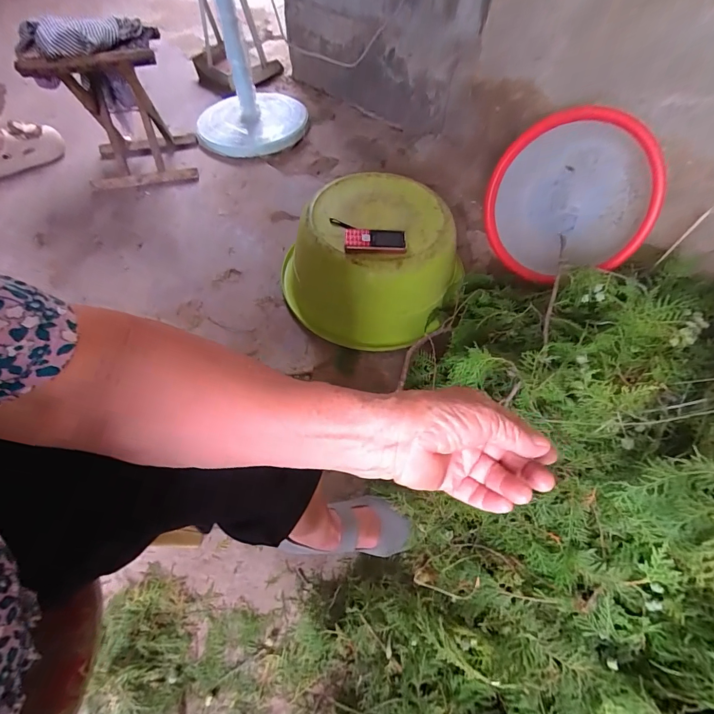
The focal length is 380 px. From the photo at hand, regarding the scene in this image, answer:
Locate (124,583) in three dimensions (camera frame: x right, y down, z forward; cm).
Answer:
(-36.4, 35.5, 59.8)

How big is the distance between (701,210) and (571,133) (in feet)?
1.028

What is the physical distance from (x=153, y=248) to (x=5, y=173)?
23.01 inches

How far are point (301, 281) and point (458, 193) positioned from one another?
604 mm

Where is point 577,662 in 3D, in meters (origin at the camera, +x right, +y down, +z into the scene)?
(0.252, 0.349, 0.437)

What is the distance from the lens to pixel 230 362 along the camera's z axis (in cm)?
25.8

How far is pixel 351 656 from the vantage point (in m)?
0.538

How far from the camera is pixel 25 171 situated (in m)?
1.155

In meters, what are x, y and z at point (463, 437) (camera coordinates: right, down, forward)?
(0.068, 0.052, 0.244)

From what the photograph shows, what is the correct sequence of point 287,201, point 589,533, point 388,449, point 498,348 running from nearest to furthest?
point 388,449, point 589,533, point 498,348, point 287,201

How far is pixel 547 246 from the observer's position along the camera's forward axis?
1038mm

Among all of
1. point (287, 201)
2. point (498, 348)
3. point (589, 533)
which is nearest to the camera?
point (589, 533)

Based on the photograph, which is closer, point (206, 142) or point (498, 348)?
point (498, 348)

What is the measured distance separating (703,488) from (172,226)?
1211mm

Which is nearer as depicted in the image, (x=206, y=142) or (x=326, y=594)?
(x=326, y=594)

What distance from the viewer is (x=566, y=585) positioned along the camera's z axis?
1.571 feet

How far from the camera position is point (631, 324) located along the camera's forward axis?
2.169 feet

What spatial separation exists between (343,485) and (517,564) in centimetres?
30.0

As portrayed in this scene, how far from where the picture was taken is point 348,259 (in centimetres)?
74.5

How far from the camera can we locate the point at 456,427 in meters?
0.242

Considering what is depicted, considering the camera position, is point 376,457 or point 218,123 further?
point 218,123

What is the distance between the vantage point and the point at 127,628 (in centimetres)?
56.0

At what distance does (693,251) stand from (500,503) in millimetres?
917
